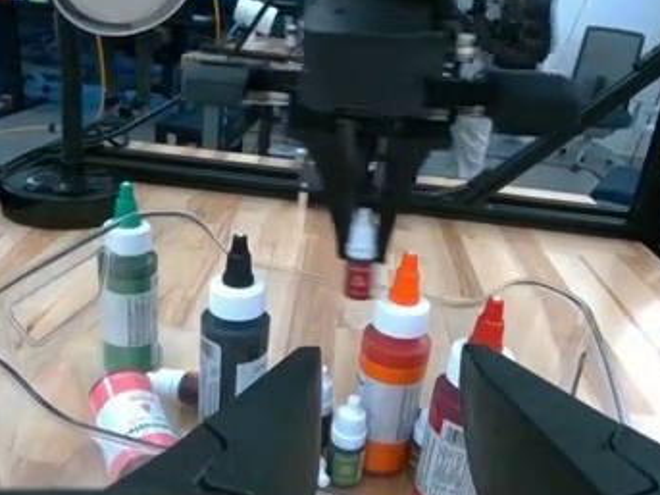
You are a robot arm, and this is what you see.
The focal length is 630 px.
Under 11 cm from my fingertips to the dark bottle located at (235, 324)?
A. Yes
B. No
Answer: B
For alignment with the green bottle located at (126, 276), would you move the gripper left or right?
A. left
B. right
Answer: A
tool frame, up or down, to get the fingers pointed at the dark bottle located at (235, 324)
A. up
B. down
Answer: B
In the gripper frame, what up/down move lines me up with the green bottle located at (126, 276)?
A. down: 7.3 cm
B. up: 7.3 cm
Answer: A
